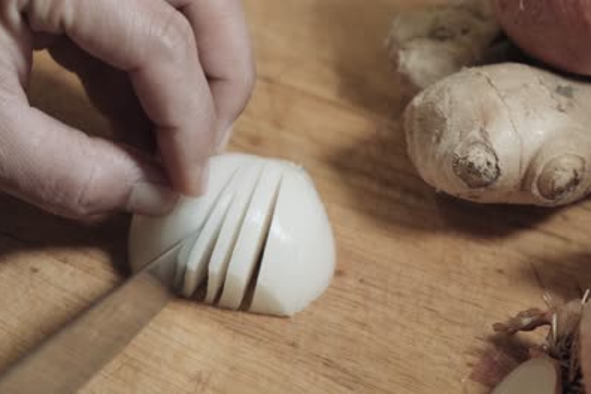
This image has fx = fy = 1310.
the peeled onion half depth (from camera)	414 mm
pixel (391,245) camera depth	445 mm
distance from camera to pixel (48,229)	440 mm
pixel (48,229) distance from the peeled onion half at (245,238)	71 mm
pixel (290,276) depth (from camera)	417 mm
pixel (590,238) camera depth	451 mm
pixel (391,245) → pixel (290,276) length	46 mm
